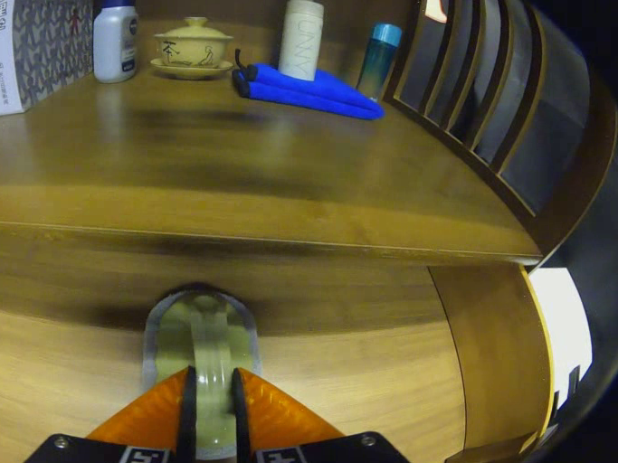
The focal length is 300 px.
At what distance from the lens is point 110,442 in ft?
0.17

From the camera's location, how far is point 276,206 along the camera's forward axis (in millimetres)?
125

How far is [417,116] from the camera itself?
353 mm

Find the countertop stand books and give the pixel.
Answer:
(24, 20)

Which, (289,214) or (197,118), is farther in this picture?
(197,118)

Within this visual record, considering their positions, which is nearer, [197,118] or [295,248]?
[295,248]

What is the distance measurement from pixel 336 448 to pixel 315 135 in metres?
0.20

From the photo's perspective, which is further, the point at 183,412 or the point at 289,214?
the point at 289,214

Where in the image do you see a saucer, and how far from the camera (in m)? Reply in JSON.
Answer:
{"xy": [191, 73], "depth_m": 0.234}

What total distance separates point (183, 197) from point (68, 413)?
0.551ft

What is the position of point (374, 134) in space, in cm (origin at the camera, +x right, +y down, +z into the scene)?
(6.2, -9.5, 24.3)

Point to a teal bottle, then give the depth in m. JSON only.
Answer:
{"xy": [377, 61], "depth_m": 0.289}

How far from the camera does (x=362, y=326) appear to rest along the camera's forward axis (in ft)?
0.75

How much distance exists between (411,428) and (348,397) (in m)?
0.07

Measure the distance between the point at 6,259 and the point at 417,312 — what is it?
1.228 ft

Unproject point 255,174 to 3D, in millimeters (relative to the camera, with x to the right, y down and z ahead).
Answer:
(-25, -31, 139)

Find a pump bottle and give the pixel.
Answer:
(303,29)

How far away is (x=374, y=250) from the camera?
0.415ft

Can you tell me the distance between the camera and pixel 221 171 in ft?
0.44

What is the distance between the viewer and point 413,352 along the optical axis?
0.744 feet

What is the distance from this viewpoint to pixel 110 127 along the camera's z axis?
14.1cm
